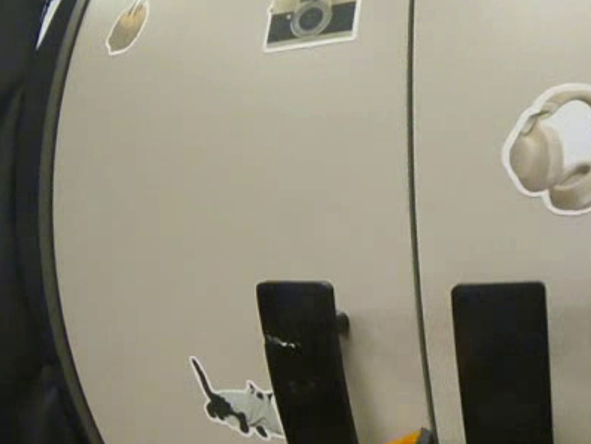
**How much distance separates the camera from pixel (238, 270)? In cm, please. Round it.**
23

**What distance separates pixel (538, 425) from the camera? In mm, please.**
135

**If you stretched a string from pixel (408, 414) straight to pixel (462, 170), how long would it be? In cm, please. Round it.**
12

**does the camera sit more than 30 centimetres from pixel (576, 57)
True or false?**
False

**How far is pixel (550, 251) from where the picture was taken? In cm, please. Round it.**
16

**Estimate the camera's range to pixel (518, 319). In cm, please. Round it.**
14

